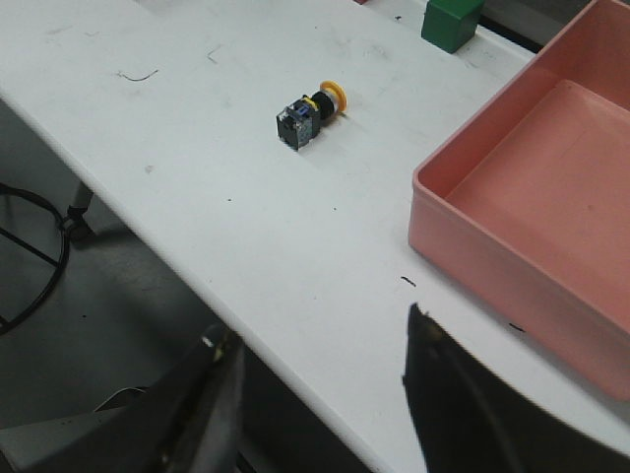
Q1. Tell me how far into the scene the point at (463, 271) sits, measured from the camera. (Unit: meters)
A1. around 0.413 meters

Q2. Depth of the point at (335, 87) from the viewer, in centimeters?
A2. around 51.8 centimeters

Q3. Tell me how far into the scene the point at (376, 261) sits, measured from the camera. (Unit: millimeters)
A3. around 450 millimeters

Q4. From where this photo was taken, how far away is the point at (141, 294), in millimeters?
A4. around 1224 millimeters

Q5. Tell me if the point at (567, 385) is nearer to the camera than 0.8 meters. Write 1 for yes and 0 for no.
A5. 1

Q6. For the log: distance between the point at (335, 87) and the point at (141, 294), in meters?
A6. around 0.898 meters

